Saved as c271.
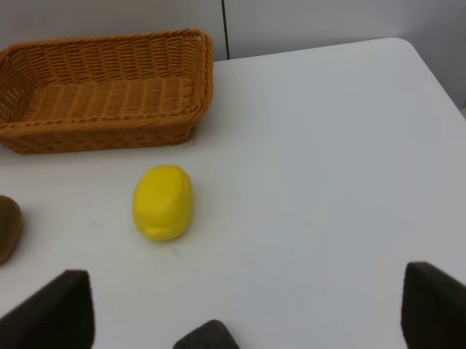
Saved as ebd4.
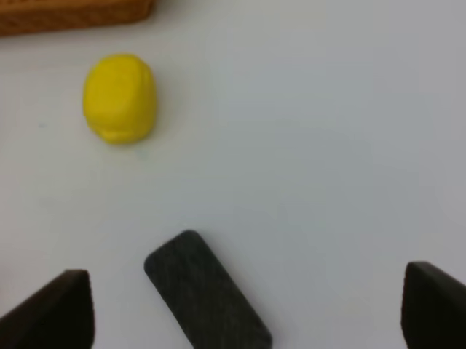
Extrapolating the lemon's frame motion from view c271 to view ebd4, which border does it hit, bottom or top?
top
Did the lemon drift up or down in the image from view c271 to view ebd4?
up
